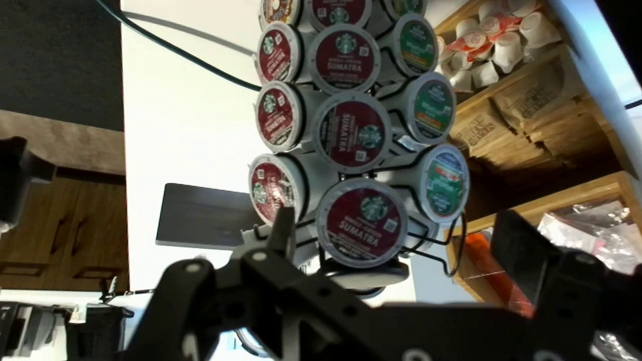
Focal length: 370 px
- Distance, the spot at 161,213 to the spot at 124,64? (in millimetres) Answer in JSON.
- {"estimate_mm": 589}
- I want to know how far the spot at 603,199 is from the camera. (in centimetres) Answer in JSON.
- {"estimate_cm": 29.4}
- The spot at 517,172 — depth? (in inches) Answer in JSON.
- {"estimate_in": 17.2}
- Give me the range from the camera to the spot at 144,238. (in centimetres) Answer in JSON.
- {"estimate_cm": 123.1}
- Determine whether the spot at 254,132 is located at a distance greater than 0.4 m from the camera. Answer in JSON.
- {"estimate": true}
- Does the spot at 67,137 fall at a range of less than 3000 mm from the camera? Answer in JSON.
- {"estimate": true}
